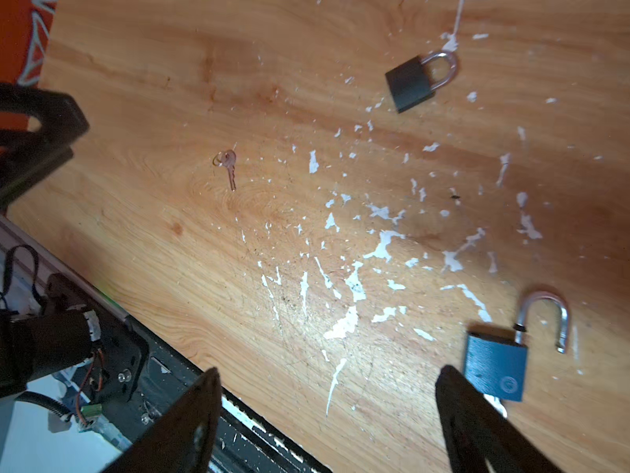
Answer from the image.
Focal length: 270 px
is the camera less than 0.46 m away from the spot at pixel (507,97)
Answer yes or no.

yes

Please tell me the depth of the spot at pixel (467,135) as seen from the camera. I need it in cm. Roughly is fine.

19 cm

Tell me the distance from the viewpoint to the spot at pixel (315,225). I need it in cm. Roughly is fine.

24 cm

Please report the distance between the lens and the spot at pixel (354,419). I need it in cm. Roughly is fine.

23 cm

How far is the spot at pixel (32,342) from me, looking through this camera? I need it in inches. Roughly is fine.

12 in

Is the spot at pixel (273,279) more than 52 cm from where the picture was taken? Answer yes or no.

no

